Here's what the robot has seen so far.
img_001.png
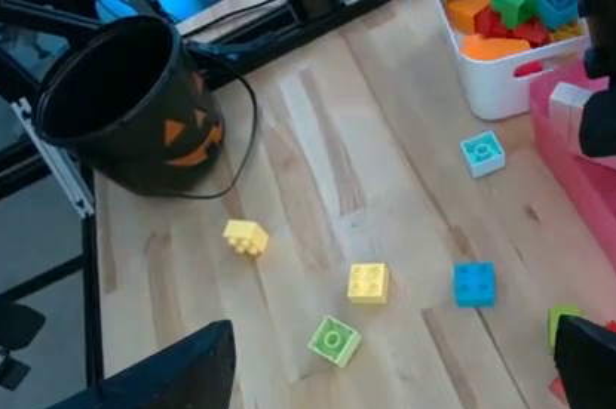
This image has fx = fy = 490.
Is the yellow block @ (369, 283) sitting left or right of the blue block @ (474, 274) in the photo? left
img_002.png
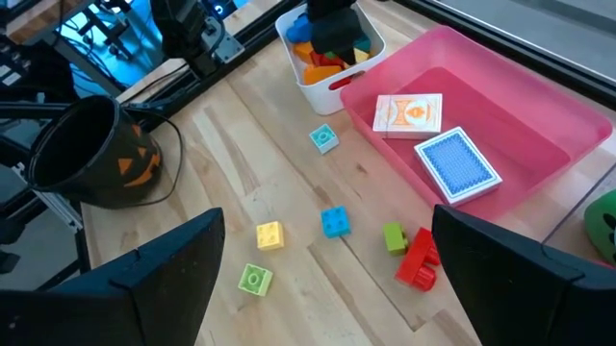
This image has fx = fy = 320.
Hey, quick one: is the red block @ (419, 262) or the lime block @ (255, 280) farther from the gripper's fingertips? the lime block
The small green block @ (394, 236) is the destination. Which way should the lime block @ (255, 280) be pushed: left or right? right
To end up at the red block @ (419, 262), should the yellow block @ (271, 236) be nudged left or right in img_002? right
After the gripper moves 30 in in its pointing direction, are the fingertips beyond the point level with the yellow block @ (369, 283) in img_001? yes
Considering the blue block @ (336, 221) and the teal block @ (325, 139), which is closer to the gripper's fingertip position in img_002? the blue block
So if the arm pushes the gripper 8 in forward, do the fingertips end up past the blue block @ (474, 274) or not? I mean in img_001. no
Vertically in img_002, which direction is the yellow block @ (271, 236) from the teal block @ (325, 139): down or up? down
